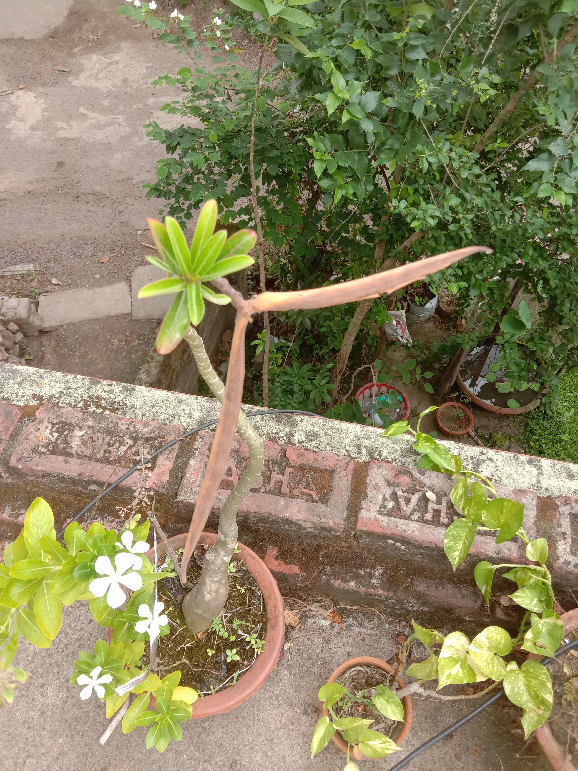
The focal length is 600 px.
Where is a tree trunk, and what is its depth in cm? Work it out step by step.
Location: (229, 533)
Endpoints: (194, 329), (206, 628)
Size in the image = √((206 - 194)² + (628 - 329)²) = 299 px
Physical size ≈ 37.8 cm
Depth = focal length · physical size / size in the image = 600 · 37.8 / 299 = 75.9 cm
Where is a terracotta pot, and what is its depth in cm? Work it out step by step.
Location: (270, 631)
Endpoints: (239, 543), (246, 698)
Size in the image = √((246 - 239)² + (698 - 543)²) = 155 px
Physical size ≈ 21.6 cm
Depth = focal length · physical size / size in the image = 600 · 21.6 / 155 = 83.6 cm
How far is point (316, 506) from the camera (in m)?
0.897
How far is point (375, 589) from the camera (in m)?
0.943
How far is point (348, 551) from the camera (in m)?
0.962
